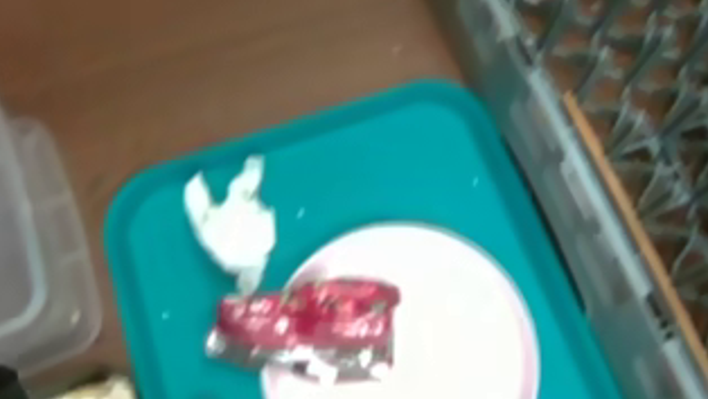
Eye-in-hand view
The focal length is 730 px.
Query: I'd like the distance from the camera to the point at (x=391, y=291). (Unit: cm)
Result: About 51.4 cm
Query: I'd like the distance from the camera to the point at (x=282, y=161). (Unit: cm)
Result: About 56.5 cm
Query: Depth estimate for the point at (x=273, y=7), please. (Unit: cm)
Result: About 60.9 cm
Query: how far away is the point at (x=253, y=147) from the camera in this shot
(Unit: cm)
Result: About 56.1 cm
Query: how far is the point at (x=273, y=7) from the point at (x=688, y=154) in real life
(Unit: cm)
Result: About 35.5 cm
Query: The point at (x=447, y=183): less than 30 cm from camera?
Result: No
